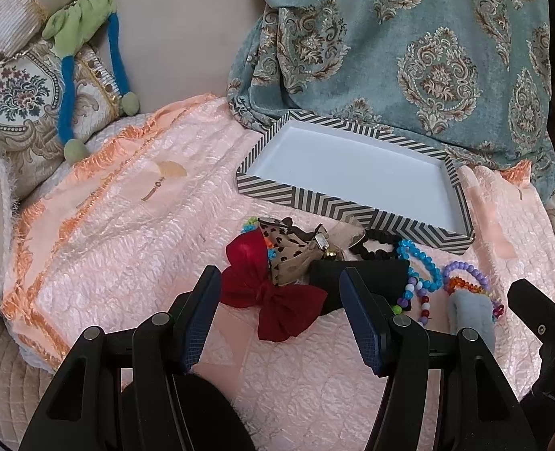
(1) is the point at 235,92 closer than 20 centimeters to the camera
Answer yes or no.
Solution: No.
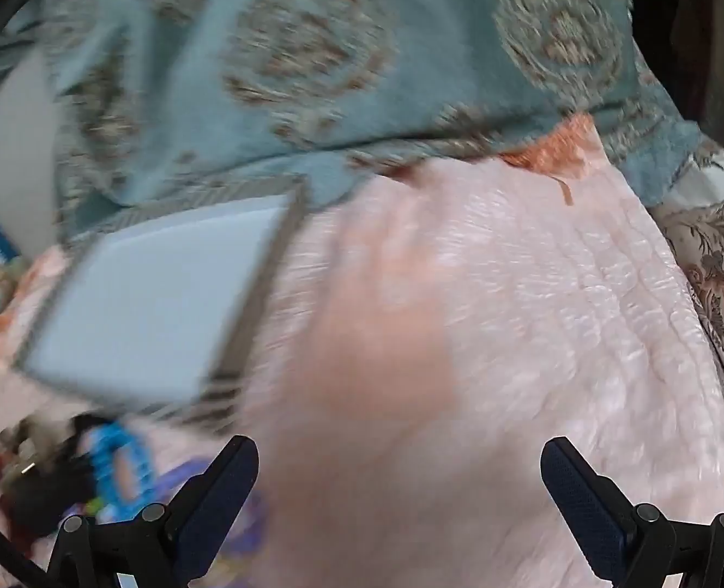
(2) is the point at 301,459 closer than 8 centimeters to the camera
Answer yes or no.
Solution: No.
